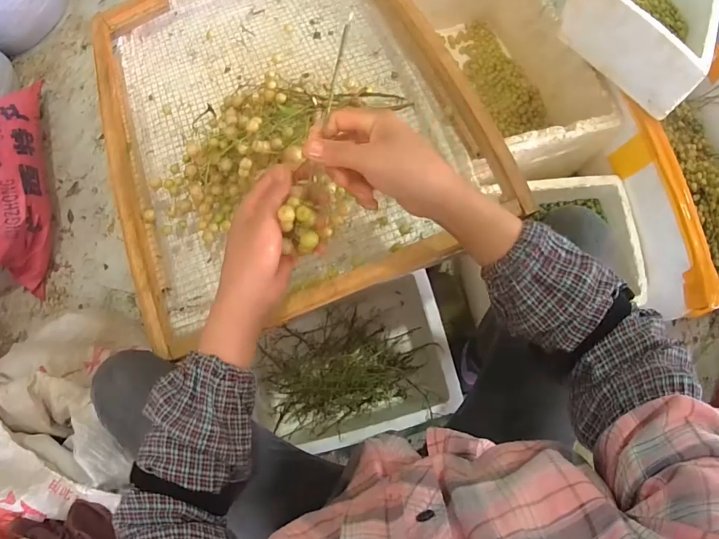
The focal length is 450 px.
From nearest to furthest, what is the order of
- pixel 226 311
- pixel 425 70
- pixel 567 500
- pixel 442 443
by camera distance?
1. pixel 567 500
2. pixel 226 311
3. pixel 442 443
4. pixel 425 70

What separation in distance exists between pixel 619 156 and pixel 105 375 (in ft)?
3.07

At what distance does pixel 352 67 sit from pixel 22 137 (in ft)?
2.49

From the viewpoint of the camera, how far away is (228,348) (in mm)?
351

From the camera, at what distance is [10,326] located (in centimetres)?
87.5

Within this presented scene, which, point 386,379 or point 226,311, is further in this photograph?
point 386,379

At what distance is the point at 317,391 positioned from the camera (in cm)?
72.3

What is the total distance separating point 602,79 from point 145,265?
83.8 cm

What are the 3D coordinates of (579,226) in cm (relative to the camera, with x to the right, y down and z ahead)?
(24.3, -4.4, 44.4)

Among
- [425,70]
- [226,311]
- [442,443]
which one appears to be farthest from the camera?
[425,70]

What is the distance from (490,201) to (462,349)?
1.501 feet

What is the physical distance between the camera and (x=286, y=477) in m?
0.44

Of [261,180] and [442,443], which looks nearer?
[261,180]

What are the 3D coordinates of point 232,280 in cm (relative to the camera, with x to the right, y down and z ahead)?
(-10.4, 0.9, 35.4)

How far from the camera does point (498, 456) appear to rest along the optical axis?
327 millimetres

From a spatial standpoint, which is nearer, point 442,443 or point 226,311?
point 226,311

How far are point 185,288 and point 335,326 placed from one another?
14.47 inches

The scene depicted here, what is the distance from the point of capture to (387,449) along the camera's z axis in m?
0.47

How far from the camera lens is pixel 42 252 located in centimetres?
84.4

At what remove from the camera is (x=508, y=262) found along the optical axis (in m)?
0.33

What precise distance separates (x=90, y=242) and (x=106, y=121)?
20.83 inches

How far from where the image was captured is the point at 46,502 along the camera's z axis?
0.42 m

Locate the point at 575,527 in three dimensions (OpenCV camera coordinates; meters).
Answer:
(0.125, 0.139, 0.195)
